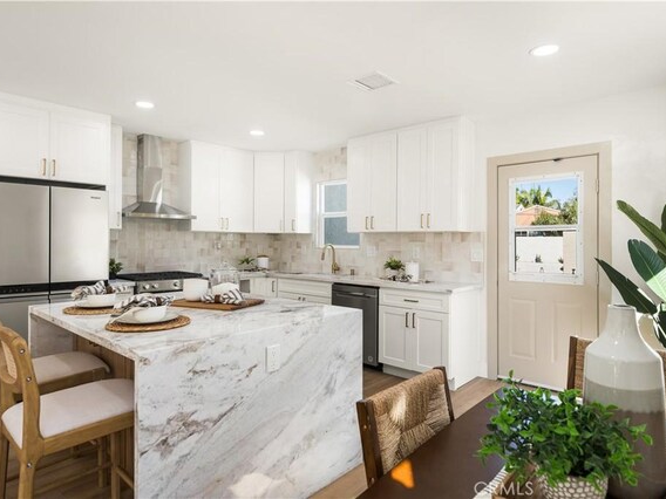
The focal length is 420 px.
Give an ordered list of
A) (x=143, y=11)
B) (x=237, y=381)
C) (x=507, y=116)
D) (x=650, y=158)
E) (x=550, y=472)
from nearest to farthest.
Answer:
(x=550, y=472) < (x=237, y=381) < (x=143, y=11) < (x=650, y=158) < (x=507, y=116)

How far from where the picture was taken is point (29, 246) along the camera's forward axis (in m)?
3.31

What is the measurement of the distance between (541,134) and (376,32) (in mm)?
2127

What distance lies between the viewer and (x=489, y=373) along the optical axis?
412 centimetres

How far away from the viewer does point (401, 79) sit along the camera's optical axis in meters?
3.06

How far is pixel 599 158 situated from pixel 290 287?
11.0ft

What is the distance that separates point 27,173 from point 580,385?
404 cm

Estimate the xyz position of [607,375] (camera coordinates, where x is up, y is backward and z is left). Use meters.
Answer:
(-0.26, -0.89, -0.57)

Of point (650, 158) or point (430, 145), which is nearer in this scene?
point (650, 158)

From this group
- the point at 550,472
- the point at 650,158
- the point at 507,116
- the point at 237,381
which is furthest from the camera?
the point at 507,116

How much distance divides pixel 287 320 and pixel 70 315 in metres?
1.09

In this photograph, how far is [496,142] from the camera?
405 centimetres

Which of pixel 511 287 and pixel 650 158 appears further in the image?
pixel 511 287

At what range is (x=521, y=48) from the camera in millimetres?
2587

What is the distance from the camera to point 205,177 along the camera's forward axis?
5.01m

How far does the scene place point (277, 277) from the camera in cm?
521

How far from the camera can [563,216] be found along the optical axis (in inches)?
145

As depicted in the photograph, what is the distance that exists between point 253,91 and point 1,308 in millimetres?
2558

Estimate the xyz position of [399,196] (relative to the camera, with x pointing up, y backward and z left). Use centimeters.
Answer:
(55, -437, -69)

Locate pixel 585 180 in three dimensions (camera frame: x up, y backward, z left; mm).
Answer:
(575, -3558, -2117)

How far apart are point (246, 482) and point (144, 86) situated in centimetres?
286

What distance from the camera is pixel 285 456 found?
2020 mm

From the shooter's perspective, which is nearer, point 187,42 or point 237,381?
point 237,381
